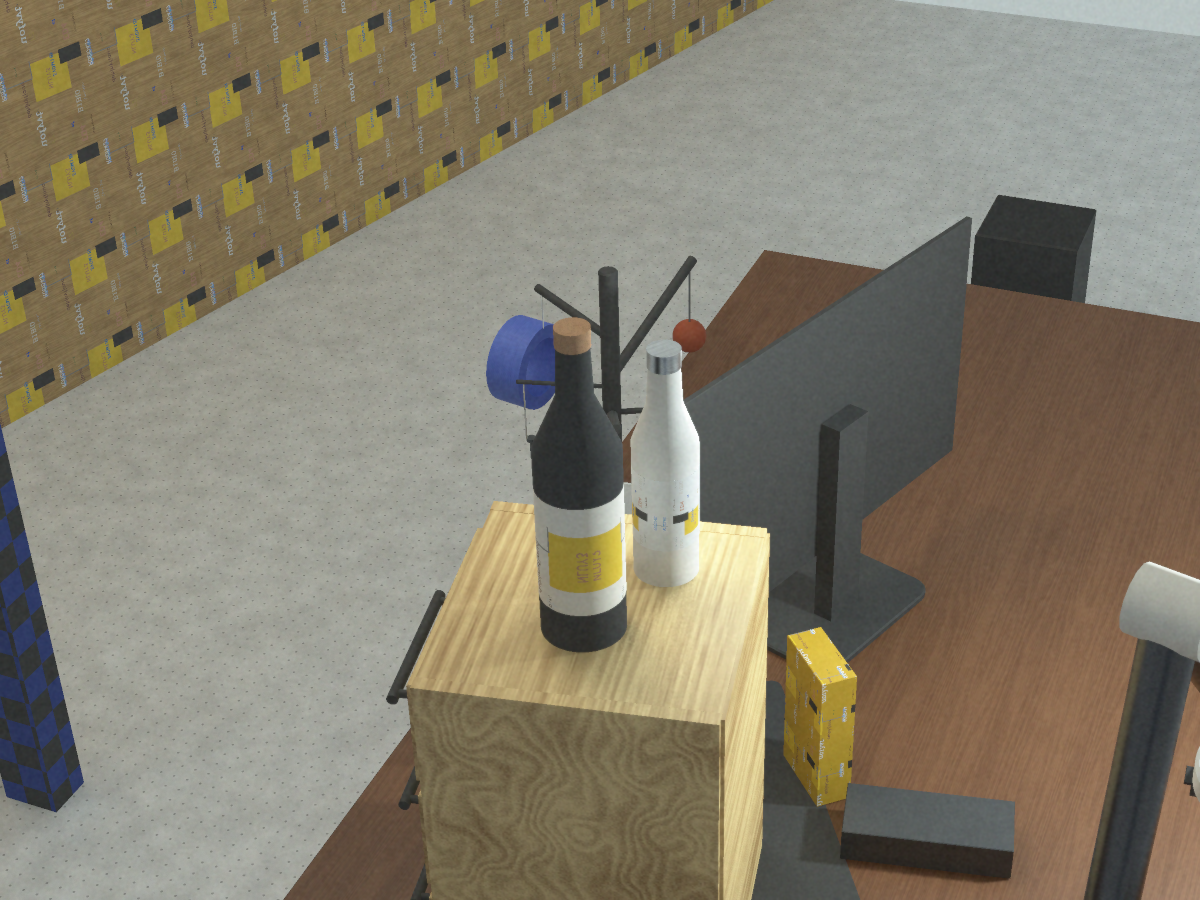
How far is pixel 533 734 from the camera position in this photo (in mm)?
1650

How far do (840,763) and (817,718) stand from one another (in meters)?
0.070

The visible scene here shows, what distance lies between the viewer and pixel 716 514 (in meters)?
2.097

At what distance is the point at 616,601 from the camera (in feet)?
5.481

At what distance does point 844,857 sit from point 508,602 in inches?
20.35

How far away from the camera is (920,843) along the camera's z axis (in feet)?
6.521

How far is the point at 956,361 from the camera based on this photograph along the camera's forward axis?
7.886 feet

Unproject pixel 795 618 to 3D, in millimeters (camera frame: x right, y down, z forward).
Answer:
(234, 202, 2341)

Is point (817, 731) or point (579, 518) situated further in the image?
point (817, 731)

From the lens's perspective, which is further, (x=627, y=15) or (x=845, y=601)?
(x=627, y=15)

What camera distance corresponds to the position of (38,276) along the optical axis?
13.779 feet

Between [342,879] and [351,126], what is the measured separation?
3113 mm

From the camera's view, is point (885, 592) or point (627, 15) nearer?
point (885, 592)

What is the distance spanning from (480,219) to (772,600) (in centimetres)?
281.7

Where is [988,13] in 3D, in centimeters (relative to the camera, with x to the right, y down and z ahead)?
(121.7, -136.8, 612.9)

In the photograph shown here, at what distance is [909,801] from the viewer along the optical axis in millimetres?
2033

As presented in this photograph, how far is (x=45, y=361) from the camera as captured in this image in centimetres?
429.1
